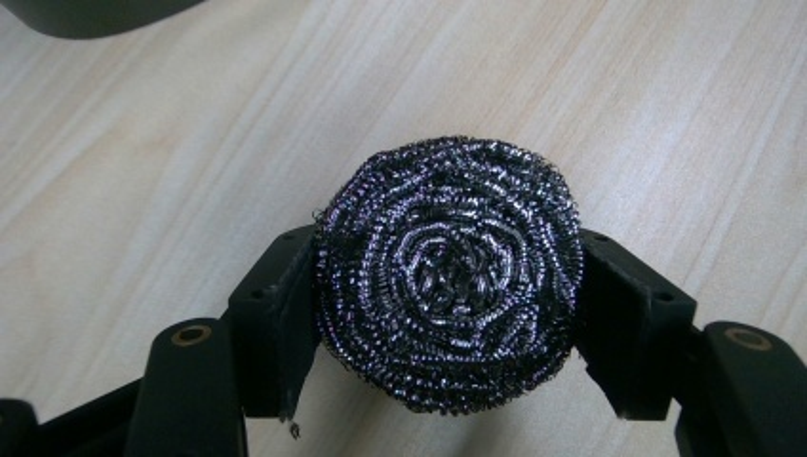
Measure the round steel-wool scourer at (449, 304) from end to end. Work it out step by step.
Physical size ~ 4.7 cm
Endpoints: (449, 138), (449, 412)
Size in the image = 412 - 138 = 274 px
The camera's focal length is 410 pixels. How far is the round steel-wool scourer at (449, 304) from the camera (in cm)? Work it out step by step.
Depth = focal length * physical size / size in the image = 410 * 4.7 / 274 = 7.0 cm
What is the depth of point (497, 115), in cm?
12.9
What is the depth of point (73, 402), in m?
0.12
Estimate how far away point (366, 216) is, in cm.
7.2
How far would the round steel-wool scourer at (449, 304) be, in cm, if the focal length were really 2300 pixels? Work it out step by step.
Depth = focal length * physical size / size in the image = 2300 * 4.7 / 274 = 39.5 cm
